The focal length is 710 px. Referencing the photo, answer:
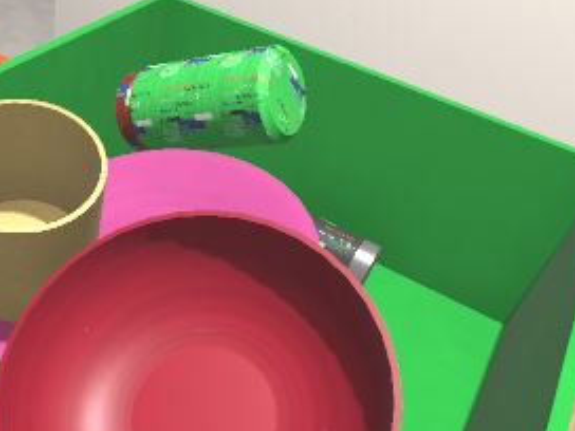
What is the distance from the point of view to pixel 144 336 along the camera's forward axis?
0.351m

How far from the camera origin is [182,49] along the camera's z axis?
0.659 meters

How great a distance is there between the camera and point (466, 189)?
2.018 feet

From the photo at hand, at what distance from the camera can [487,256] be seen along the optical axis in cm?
63.6

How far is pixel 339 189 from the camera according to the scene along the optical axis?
66.2 centimetres

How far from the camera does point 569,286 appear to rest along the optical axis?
474 millimetres

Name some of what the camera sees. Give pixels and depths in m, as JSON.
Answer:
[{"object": "jar", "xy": [214, 102], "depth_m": 0.516}, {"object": "mug", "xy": [9, 186], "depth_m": 0.413}, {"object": "bowl", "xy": [195, 413], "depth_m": 0.331}]
